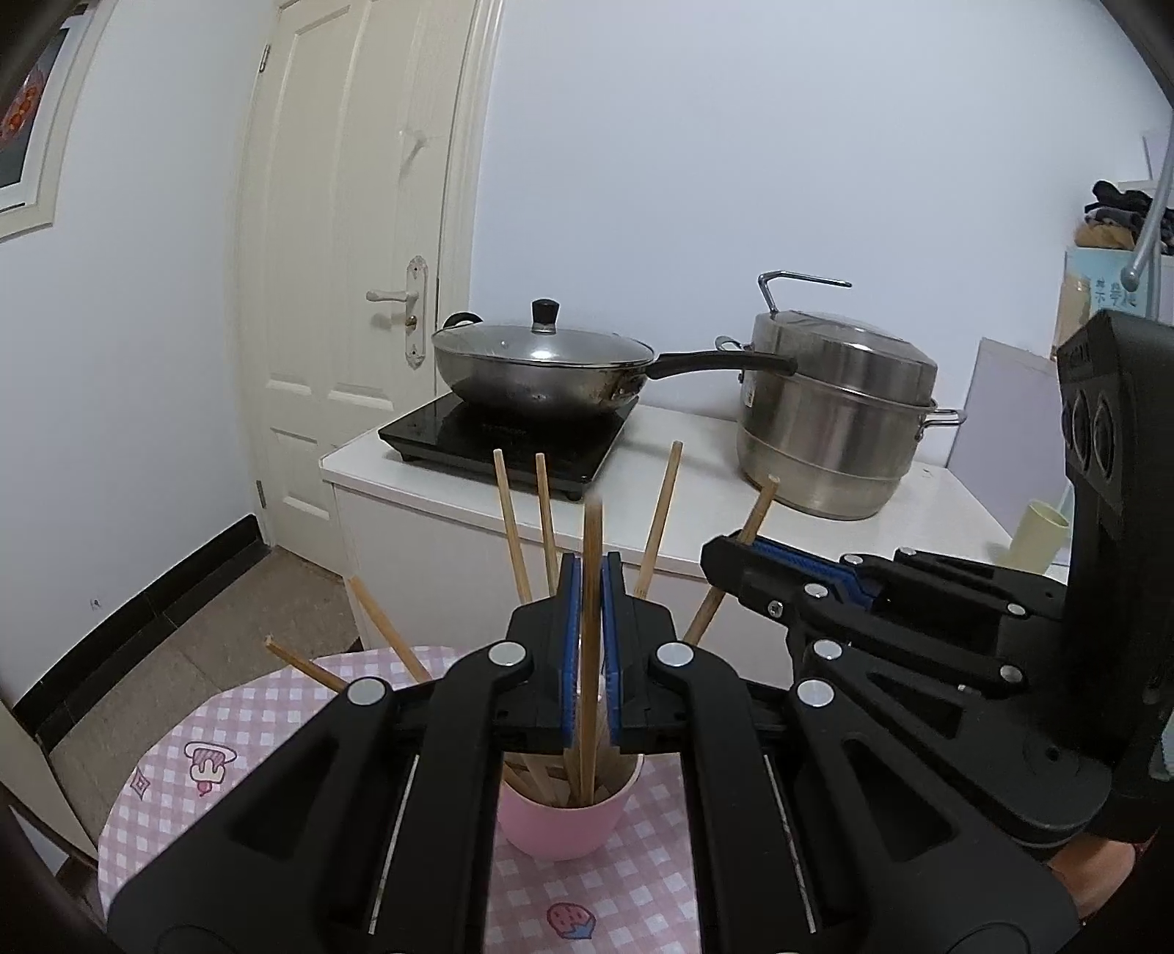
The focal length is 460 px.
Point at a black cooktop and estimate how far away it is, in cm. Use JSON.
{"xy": [458, 435], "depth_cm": 54.9}
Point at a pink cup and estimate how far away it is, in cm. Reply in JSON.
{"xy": [548, 833], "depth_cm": 17.5}
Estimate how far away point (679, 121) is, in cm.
67.3
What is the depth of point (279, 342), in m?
1.079
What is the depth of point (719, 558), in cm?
14.8
